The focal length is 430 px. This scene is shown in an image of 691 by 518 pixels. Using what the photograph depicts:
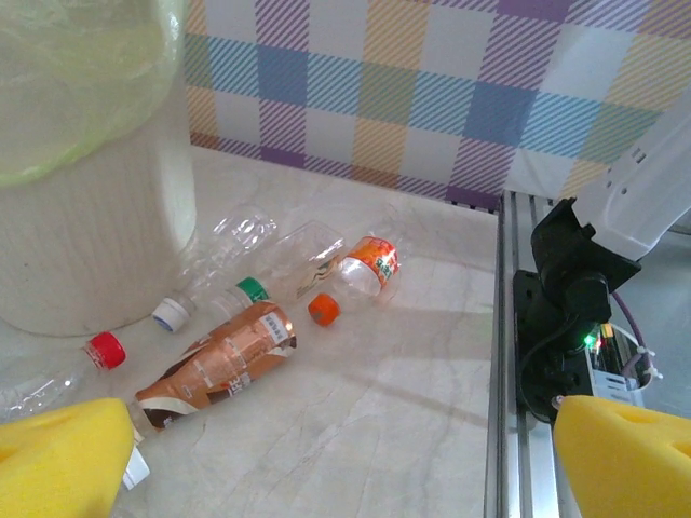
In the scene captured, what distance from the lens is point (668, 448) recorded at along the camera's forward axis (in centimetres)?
6.7

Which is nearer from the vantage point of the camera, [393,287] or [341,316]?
[341,316]

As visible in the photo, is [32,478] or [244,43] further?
[244,43]

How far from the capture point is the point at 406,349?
17.25 inches

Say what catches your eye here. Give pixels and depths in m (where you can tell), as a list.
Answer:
- clear green-cap bottle (254, 289)
- brown-label bottle (222, 366): 0.345 m
- orange-label bottle (367, 266): 0.454 m

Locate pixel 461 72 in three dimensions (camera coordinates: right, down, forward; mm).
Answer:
(179, -276, 619)

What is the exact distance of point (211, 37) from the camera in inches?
27.27

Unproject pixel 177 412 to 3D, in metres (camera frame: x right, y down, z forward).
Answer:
(-0.130, 0.123, 0.339)

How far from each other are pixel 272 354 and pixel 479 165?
49.6 centimetres

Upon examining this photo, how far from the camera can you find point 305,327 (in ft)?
1.48

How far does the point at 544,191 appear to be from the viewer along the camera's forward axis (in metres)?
0.69

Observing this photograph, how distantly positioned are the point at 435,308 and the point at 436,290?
28 mm

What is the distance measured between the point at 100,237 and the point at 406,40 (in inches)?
19.64

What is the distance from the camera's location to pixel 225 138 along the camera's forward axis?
803 millimetres

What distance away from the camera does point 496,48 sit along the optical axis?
587 mm

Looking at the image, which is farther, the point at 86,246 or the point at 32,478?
the point at 86,246

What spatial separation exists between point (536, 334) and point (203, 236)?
40.7 centimetres

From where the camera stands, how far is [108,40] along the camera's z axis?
0.27 metres
